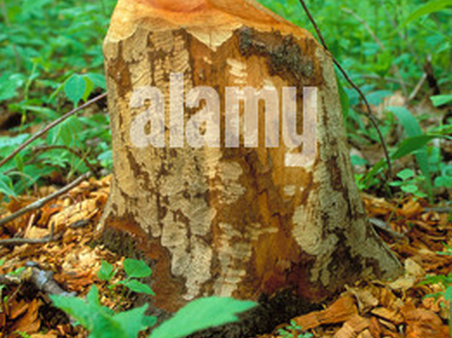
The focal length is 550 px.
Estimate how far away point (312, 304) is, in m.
0.795
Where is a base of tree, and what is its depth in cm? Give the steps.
Location: (238, 184)
Edge pixels: (144, 25), (310, 305)
Apparent size = √((310 - 144)² + (305 - 25)²) = 326 px
Physical size ≈ 46.2 cm
Distance from the camera = focal length · physical size / apparent size = 550 · 46.2 / 326 = 77.9 cm
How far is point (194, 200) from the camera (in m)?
0.766
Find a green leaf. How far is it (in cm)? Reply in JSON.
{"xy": [196, 319], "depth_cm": 47.3}
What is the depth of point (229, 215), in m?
0.756
